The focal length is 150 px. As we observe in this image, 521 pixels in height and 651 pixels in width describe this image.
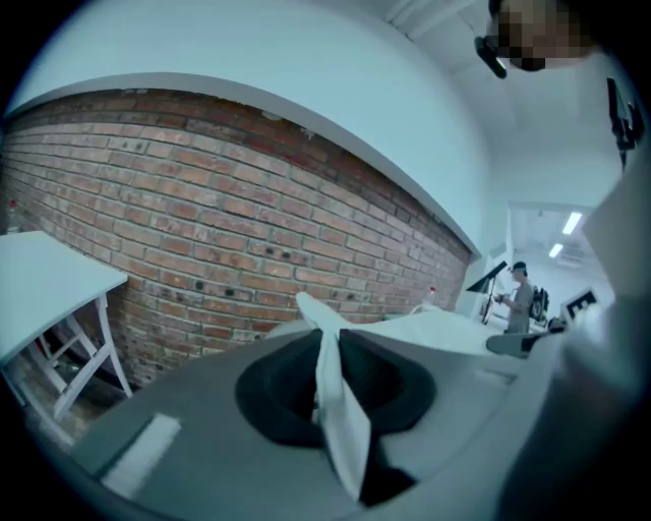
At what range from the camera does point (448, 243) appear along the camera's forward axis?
1.042 m

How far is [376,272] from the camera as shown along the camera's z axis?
0.750m

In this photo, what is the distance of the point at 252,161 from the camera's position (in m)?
0.444

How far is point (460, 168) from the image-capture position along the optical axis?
769mm

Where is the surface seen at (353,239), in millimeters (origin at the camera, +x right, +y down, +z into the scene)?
(112, -67, 660)

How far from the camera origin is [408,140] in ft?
1.746

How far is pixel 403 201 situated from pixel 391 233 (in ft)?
0.632

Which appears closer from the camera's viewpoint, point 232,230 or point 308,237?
point 232,230

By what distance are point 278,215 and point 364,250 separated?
0.407 metres

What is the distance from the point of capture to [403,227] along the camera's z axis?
781mm

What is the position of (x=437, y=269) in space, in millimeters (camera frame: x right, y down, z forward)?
(846, 111, 1028)

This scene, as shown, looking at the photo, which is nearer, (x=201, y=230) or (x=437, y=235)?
(x=201, y=230)

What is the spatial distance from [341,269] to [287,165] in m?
0.464

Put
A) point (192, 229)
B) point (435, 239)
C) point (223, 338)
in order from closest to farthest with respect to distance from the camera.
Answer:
point (192, 229) → point (223, 338) → point (435, 239)

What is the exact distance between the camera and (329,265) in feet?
2.072

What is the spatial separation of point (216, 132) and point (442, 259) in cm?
152.3

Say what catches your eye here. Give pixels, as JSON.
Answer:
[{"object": "white fabric", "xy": [341, 428]}]

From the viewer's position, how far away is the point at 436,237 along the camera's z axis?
94.9cm
